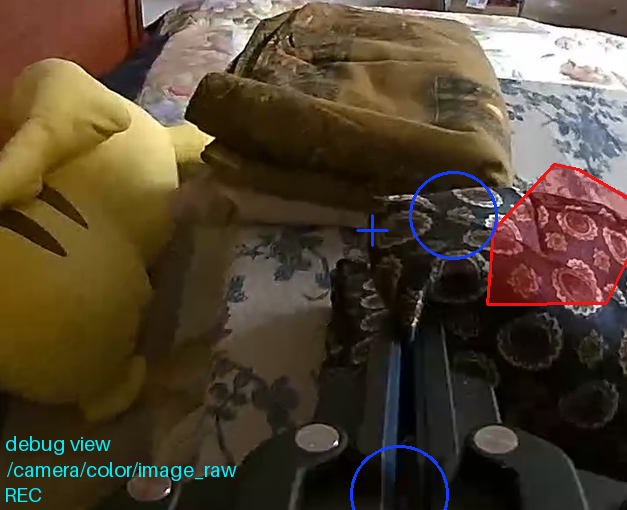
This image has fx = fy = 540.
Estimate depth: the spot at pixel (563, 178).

32.8 centimeters.

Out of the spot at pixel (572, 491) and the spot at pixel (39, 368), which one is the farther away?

The farther one is the spot at pixel (39, 368).

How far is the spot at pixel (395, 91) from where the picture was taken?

33.3 centimeters or so.

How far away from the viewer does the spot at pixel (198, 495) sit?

Close to 7.3 centimeters.

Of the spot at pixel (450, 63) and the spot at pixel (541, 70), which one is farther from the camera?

That would be the spot at pixel (541, 70).

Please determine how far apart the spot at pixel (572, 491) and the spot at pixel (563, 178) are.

About 30.8 centimeters.

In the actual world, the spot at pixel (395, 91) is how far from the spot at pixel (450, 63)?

I'd say 5.9 centimeters.

